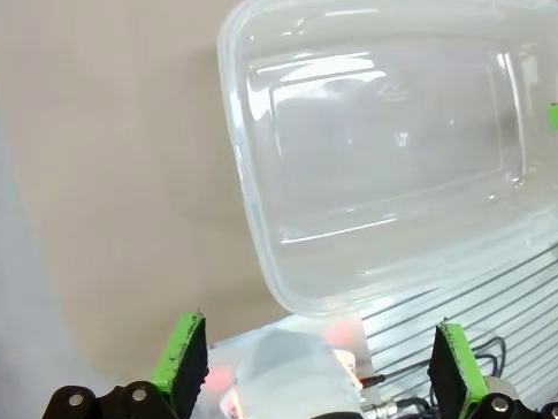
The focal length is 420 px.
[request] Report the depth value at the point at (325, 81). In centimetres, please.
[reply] 34.3cm
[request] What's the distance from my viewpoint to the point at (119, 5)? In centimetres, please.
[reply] 29.9cm
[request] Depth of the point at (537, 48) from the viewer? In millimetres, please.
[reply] 340mm
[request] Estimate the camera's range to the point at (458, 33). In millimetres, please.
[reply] 351mm
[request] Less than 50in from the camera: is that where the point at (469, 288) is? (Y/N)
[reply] Y
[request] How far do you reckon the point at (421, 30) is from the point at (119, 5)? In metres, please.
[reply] 0.263m
